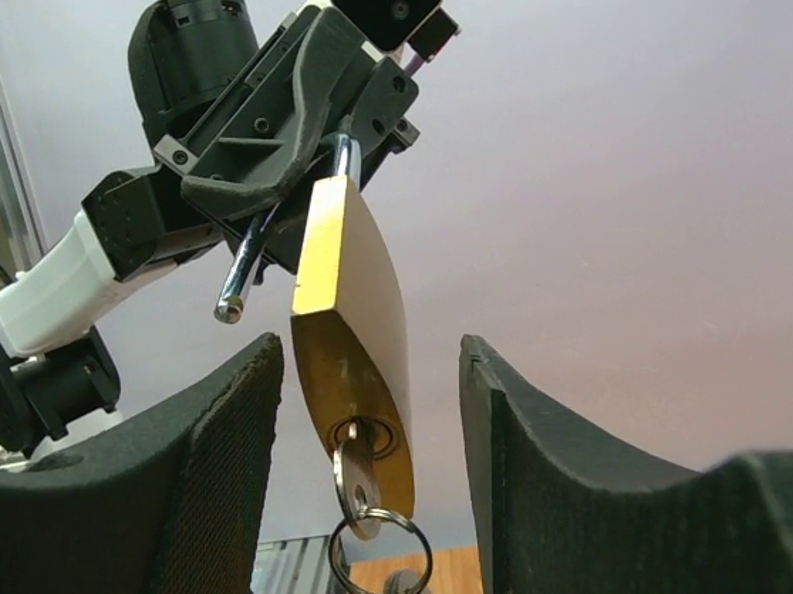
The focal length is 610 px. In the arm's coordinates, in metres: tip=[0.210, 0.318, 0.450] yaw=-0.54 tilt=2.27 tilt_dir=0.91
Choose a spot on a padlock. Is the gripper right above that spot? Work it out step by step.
Padlock: pixel (351, 316)
Where the gripper would land: (372, 349)
Offset right in the picture ≈ 0.001 m
Offset up in the picture ≈ -0.037 m (as if seen from straight overhead; perspective puts the point's pixel above the landing spot)
Picture right, in the arm's axes = (cos(yaw), sin(yaw)) = (cos(-0.54), sin(-0.54)) = (0.858, -0.514)
Picture up, in the arm's axes = (-sin(yaw), cos(yaw)) = (0.514, 0.858)
Move = offset right × picture right + offset up × picture up = 0.001 × (0.858, -0.514) + (-0.037) × (0.514, 0.858) = (-0.018, -0.032) m
Target = tip + move = (0.210, 0.318) + (-0.018, -0.032) = (0.192, 0.286) m
Distance to move = √((-0.018)² + (-0.032)²) = 0.037 m
Lined up (within 0.02 m)? 0.037 ≥ 0.02, so no
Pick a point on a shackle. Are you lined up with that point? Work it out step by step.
Shackle: pixel (242, 273)
Where the gripper would land: (372, 349)
Offset right in the picture ≈ -0.040 m
Offset up in the picture ≈ 0.043 m
Picture right, in the arm's axes = (cos(yaw), sin(yaw)) = (cos(-0.54), sin(-0.54)) = (0.858, -0.514)
Picture up, in the arm's axes = (-sin(yaw), cos(yaw)) = (0.514, 0.858)
Move = offset right × picture right + offset up × picture up = -0.040 × (0.858, -0.514) + 0.043 × (0.514, 0.858) = (-0.012, 0.057) m
Target = tip + move = (0.210, 0.318) + (-0.012, 0.057) = (0.198, 0.375) m
Distance to move = √((-0.012)² + 0.057²) = 0.058 m
Lined up (within 0.02 m)? 0.058 ≥ 0.02, so no
